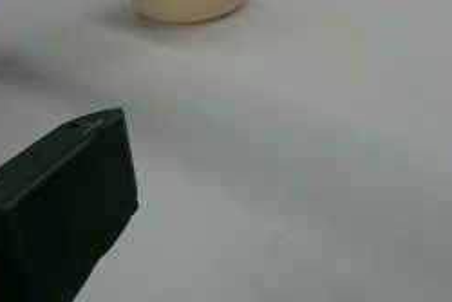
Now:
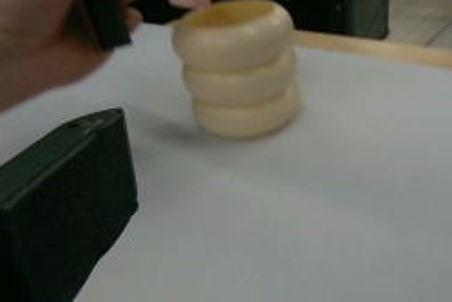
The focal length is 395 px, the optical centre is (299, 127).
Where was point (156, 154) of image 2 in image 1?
[89, 35]
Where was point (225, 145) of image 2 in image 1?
[164, 30]
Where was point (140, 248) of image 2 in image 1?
[59, 109]
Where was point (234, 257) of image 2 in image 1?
[158, 117]
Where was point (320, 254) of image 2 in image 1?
[248, 114]
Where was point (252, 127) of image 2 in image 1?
[193, 11]
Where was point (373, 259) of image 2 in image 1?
[301, 119]
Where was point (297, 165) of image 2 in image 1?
[237, 46]
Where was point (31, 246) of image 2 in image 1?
on the gripper
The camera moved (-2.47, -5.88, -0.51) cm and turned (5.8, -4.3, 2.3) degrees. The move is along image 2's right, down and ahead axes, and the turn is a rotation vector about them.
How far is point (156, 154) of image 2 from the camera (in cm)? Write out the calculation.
In image 1: (89, 35)
Lens distortion: small
With the camera's turn undone = (89, 35) rotated by (-5.8, 4.3, -2.3) degrees = (126, 86)
Disparity in y = 86 - 154 = -68 px
Pixels from centre = 86 - 127 = -41 px
Depth = (focal length · move down - pixels from centre · move ahead) / disparity = (395 · (-5.88) - (-41) · (-0.51)) / (-68) = (-2322.6 - 20.91) / (-68) = -2343.51 / (-68) = 34.5 cm
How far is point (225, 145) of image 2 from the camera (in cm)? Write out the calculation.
In image 1: (164, 30)
Lens distortion: small
With the camera's turn undone = (164, 30) rotated by (-5.8, 4.3, -2.3) degrees = (196, 78)
Disparity in y = 78 - 145 = -67 px
Pixels from centre = 78 - 127 = -49 px
Depth = (focal length · move down - pixels from centre · move ahead) / disparity = (395 · (-5.88) - (-49) · (-0.51)) / (-67) = (-2322.6 - 24.99) / (-67) = -2347.59 / (-67) = 35.0 cm
